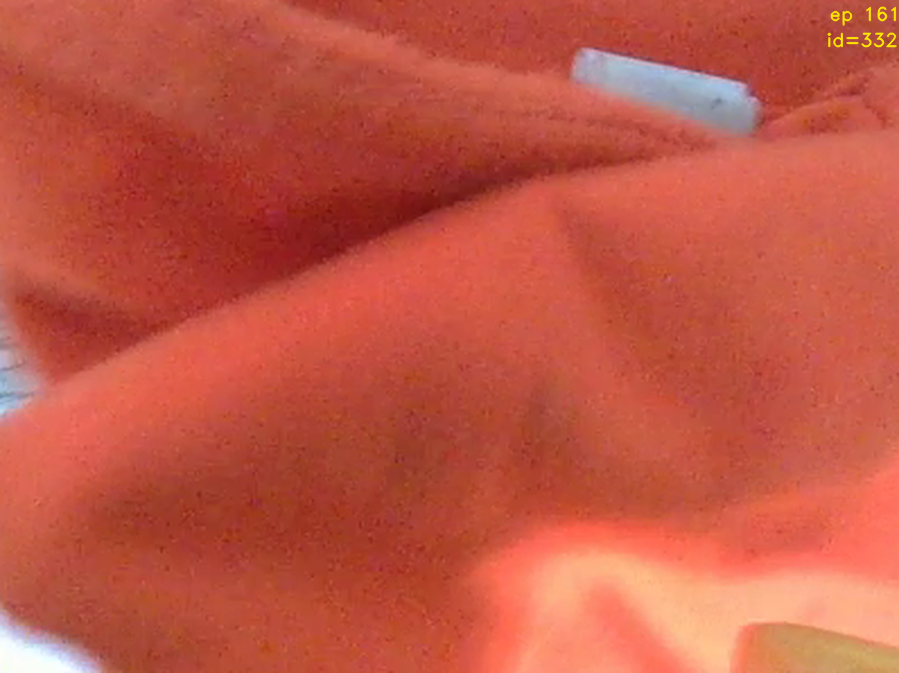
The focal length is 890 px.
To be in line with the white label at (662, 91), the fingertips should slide 41 millimetres to the right.
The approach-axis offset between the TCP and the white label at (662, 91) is 53 millimetres.
